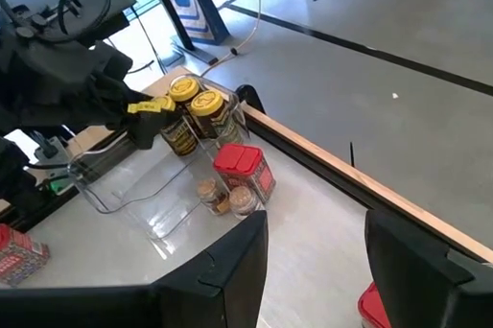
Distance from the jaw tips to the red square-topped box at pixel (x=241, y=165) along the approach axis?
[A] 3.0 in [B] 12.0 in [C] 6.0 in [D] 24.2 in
B
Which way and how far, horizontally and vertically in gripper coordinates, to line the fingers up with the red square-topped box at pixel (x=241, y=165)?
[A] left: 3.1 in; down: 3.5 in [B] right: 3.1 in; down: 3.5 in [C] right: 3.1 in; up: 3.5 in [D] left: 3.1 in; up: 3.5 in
A
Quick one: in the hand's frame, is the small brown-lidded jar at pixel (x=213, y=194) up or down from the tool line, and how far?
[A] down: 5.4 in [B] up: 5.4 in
A
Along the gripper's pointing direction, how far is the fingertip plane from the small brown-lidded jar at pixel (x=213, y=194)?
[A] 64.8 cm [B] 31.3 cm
B
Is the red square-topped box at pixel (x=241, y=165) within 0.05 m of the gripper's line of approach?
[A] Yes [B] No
B
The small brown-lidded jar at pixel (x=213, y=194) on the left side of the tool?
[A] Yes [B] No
A
